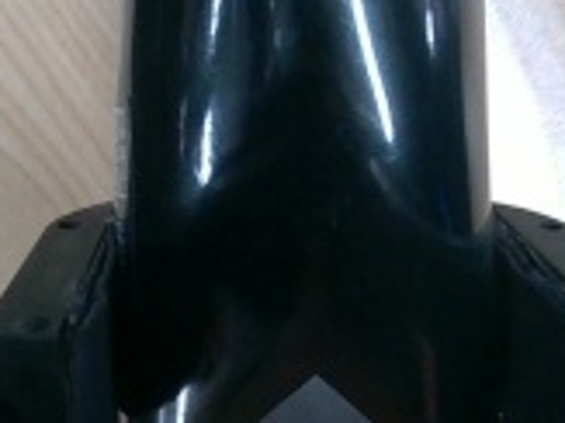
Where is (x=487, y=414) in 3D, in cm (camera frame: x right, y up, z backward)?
(2.3, -2.3, -8.7)

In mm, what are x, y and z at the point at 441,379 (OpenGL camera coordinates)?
(17, -18, -82)

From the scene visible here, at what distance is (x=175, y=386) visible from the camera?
83 millimetres

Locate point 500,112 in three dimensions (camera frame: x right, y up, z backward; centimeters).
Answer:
(4.3, 2.0, -15.3)

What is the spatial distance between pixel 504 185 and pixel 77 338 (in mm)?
105

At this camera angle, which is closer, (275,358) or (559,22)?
(275,358)

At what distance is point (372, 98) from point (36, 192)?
92 mm

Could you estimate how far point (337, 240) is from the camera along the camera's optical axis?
0.263 ft

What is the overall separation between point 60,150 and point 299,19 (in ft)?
0.280

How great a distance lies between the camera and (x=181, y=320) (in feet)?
0.271

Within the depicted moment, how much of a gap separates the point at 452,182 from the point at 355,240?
0.52 inches

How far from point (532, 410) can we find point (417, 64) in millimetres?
40

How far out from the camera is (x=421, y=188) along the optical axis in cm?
8.2

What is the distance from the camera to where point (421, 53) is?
0.268 feet

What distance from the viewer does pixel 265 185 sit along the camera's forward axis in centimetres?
8.0

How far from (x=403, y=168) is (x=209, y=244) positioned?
0.022m

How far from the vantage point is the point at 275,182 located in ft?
0.262

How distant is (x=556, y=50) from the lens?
0.152 meters

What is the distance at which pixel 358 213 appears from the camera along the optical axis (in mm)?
80

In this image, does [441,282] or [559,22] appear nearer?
[441,282]

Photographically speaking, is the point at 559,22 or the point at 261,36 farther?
the point at 559,22
